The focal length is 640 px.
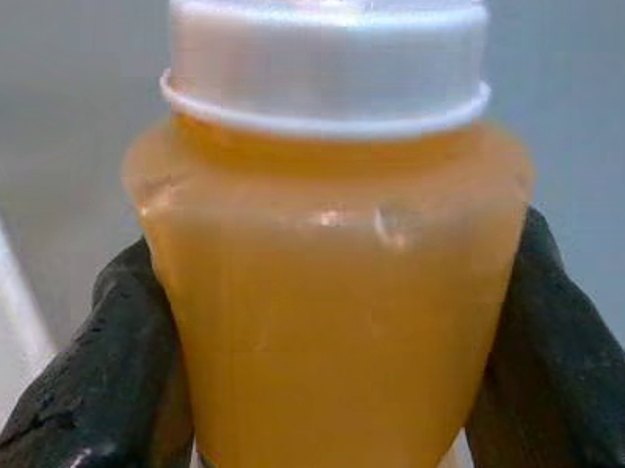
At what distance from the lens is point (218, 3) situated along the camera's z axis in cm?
6.0

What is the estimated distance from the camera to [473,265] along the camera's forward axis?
0.07 metres

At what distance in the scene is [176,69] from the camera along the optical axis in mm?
65

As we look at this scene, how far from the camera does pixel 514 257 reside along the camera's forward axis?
73mm

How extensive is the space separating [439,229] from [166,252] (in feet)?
0.09

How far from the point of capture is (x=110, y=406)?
5.9cm

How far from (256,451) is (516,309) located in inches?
1.32

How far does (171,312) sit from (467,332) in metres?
0.03

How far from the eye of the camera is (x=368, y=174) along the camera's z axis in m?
0.06

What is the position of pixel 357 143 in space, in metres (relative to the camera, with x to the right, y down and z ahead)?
(0.004, -0.009, 0.061)

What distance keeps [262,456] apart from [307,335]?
0.02 meters

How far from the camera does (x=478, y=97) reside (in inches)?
2.88

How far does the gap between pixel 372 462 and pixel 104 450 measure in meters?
0.03

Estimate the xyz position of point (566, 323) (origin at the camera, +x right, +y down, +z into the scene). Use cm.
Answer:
(2.6, 0.9, 6.6)

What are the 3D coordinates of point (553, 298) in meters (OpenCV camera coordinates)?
(0.025, 0.007, 0.068)

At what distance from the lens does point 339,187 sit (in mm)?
61

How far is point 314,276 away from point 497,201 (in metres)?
0.02

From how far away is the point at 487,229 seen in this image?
65 mm
